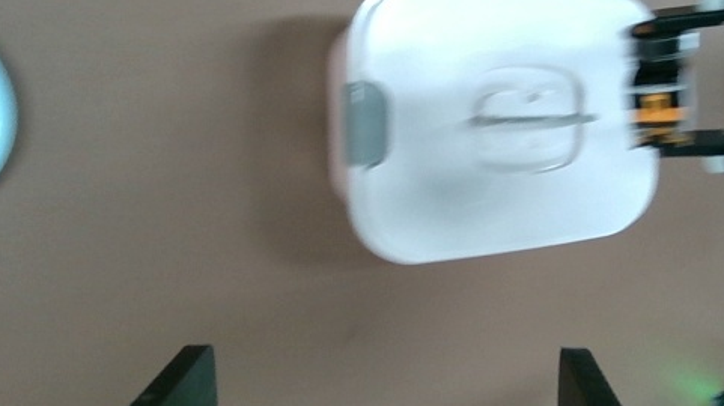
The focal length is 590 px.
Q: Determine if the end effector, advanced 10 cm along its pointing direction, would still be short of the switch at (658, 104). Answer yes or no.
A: yes
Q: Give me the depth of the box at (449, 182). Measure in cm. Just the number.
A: 49.3
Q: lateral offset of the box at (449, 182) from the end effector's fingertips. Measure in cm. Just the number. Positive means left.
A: -3.2
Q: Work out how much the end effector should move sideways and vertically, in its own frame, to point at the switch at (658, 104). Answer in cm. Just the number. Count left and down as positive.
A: -14.2, -7.9
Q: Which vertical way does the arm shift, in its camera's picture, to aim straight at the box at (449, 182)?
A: up
